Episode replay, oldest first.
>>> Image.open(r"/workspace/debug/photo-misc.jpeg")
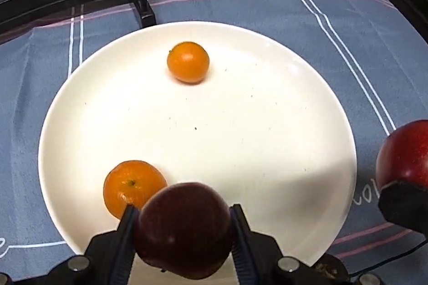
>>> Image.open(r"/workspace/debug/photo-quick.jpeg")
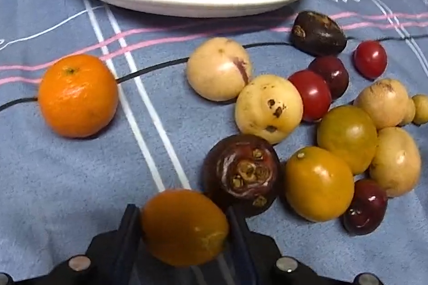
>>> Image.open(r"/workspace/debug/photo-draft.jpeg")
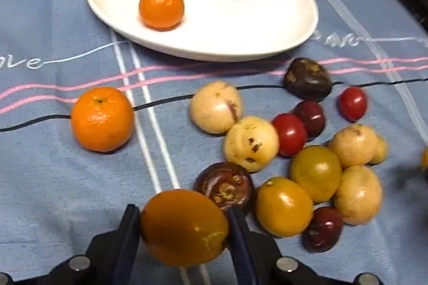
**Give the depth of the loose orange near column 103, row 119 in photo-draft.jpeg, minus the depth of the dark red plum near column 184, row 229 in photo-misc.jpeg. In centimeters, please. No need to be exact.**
9cm

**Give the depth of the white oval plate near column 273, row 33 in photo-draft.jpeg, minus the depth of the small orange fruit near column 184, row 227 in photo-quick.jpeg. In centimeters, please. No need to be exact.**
17cm

